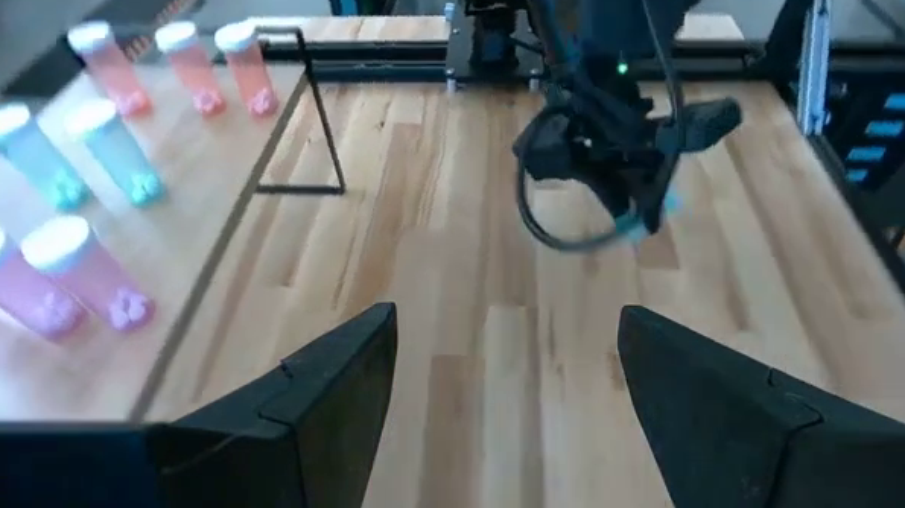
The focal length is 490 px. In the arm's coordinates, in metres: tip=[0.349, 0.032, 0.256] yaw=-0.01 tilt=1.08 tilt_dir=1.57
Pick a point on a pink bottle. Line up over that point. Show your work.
Pink bottle: at (63, 251)
Spot straight below the gripper: below the image
Error right in the image ≈ -0.190 m
Error up in the image ≈ 0.080 m
Image right, in the arm's axes = (cos(yaw), sin(yaw)) = (cos(-0.01), sin(-0.01)) = (1.000, -0.010)
Image up, in the arm's axes = (-sin(yaw), cos(yaw)) = (0.010, 1.000)
Move = error right · image right + error up · image up = -0.190 · (1.000, -0.010) + 0.080 · (0.010, 1.000) = (-0.189, 0.082) m
Target = tip + move = (0.349, 0.032) + (-0.189, 0.082) = (0.160, 0.114) m
Distance to move = √((-0.189)² + 0.082²) = 0.206 m
Already lined up (within 0.02 m)? 0.206 ≥ 0.02, so no
